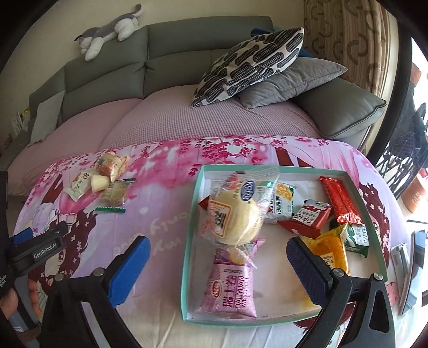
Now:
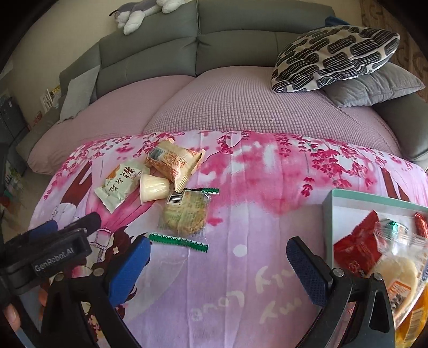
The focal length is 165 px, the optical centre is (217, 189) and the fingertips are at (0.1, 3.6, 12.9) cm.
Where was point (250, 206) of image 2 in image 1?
[153, 186]
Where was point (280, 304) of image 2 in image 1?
[165, 241]
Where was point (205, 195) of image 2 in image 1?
[127, 182]
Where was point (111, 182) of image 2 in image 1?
[75, 183]
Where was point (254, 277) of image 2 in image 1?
[150, 225]
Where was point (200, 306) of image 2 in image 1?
[119, 245]
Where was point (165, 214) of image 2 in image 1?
[104, 195]
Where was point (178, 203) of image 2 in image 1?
[111, 188]
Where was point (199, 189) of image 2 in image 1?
[124, 179]
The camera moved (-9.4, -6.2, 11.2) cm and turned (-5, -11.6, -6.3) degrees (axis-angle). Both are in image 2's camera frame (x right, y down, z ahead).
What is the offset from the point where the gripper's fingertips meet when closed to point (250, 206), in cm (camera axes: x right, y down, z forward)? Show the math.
In image 1: (153, 186)
Lens distortion: too large to triangulate
Estimated depth ≈ 19.0 cm
Right of the camera = (x - centre x) * depth / focal length = (250 - 217) * 19.0 / 165 = 3.8 cm
Down from the camera = (y - centre y) * depth / focal length = (206 - 189) * 19.0 / 165 = 2.0 cm
Offset = (right, down, depth) - fingertips = (3.8, 2.0, 19.0) - (0.1, 3.6, 12.9) = (3.7, -1.6, 6.1) cm
Between the fingers? no
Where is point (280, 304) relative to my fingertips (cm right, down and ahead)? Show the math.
In image 1: (165, 241)
Lens distortion: too large to triangulate
Estimated depth ≈ 12.1 cm
Right of the camera ≈ 6.1 cm
Down from the camera ≈ 11.0 cm
Offset = (right, down, depth) - fingertips = (6.1, 11.0, 12.1) - (0.1, 3.6, 12.9) = (6.0, 7.4, -0.8) cm
Between the fingers? no
